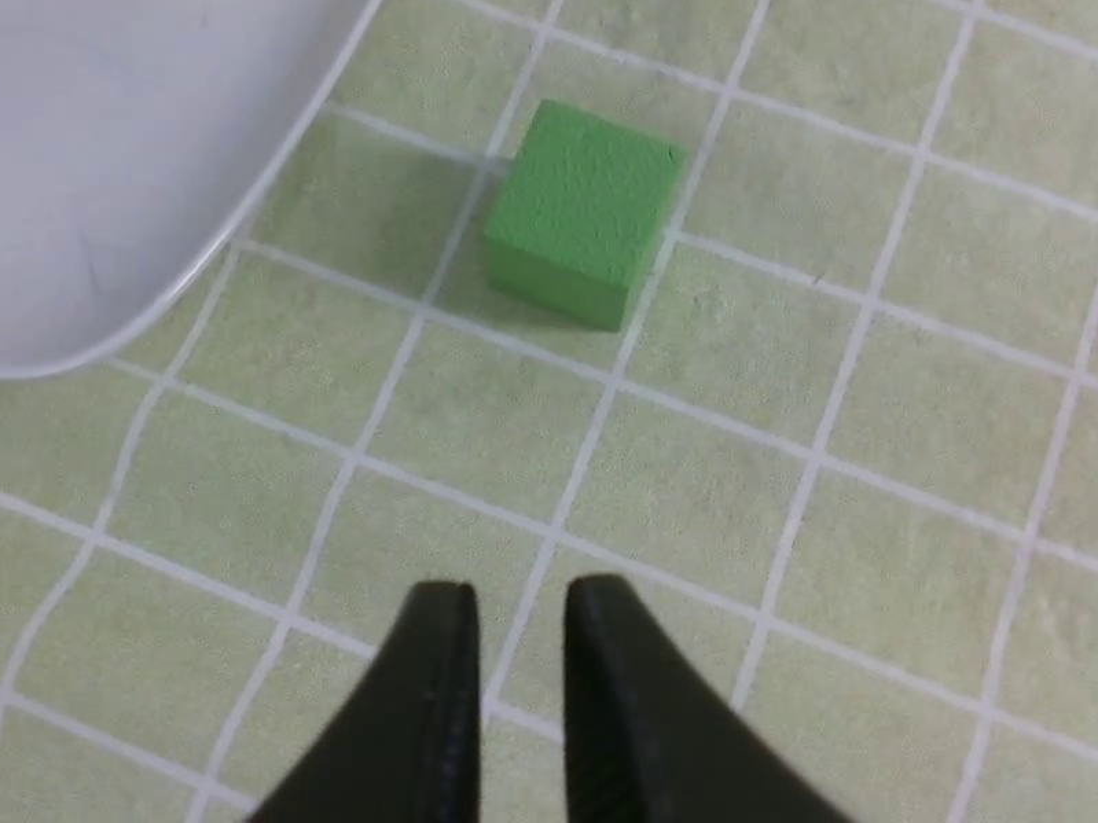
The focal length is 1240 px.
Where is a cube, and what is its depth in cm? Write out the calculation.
Pixel: (577, 220)
Edges: (544, 306), (613, 124)
Apparent size = √((613 - 544)² + (306 - 124)²) = 195 px
Physical size ≈ 4.4 cm
Depth = focal length × physical size / apparent size = 1240 × 4.4 / 195 = 28.0 cm
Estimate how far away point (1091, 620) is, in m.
0.270
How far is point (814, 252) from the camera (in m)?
0.296
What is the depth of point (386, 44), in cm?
31.5
